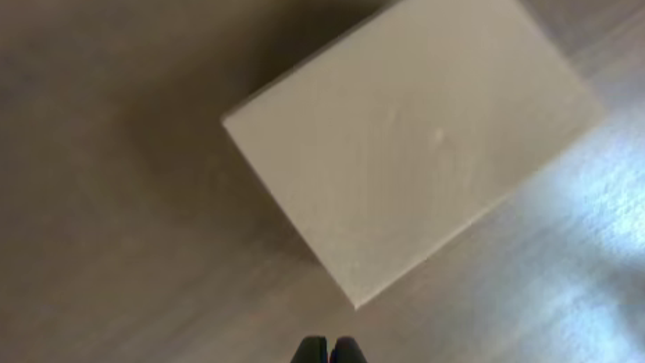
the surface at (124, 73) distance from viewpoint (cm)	36.5
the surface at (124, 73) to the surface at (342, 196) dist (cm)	21.5
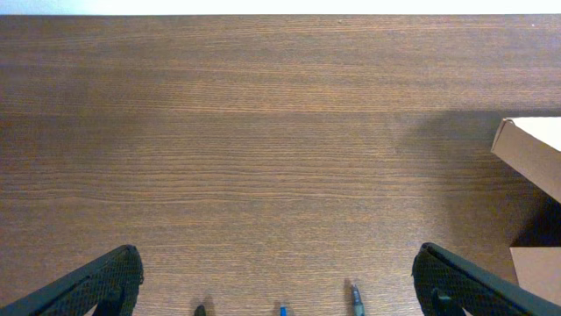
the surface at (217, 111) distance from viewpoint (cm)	34.1
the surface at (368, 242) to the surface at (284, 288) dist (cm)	9.8
